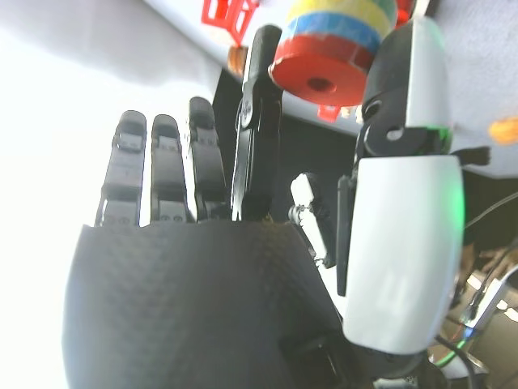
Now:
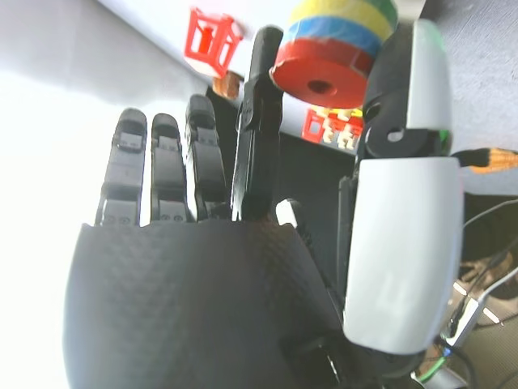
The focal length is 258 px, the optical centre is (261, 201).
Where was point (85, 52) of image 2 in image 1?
[103, 30]
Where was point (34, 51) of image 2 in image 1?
[55, 29]
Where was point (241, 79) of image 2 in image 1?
hidden
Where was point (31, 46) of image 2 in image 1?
[52, 24]
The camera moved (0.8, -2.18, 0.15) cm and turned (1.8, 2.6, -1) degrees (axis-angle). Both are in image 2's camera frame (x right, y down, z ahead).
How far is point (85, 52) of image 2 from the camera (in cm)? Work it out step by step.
In image 1: (103, 30)
Lens distortion: too large to triangulate
Depth by eye: about 28.2 cm
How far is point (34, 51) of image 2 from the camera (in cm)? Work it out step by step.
In image 1: (55, 29)
Lens distortion: too large to triangulate
Depth by eye: about 24.6 cm
